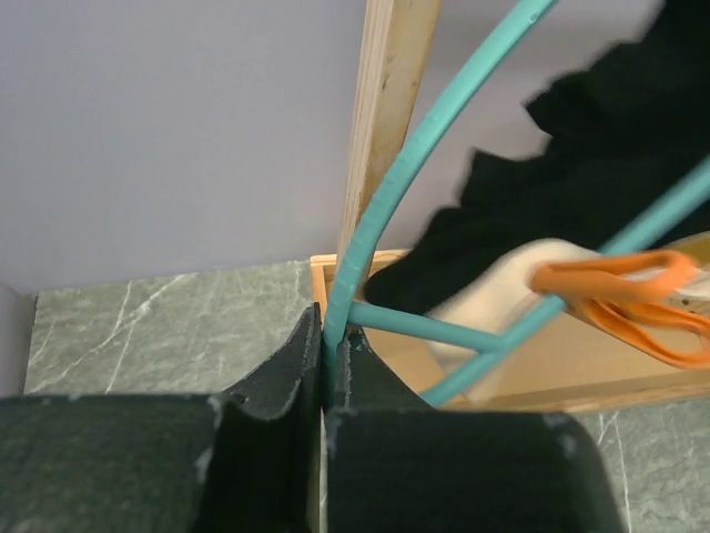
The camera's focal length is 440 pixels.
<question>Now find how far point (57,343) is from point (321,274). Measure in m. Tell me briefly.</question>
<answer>Best guess: 0.344 m.</answer>
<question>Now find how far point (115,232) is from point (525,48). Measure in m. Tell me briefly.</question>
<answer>Best guess: 0.477 m.</answer>
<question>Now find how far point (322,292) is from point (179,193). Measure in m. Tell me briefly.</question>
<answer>Best guess: 0.206 m.</answer>
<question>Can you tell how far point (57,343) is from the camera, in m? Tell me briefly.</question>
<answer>Maybe 0.542 m.</answer>
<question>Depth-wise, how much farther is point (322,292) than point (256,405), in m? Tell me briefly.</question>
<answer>About 0.485 m.</answer>
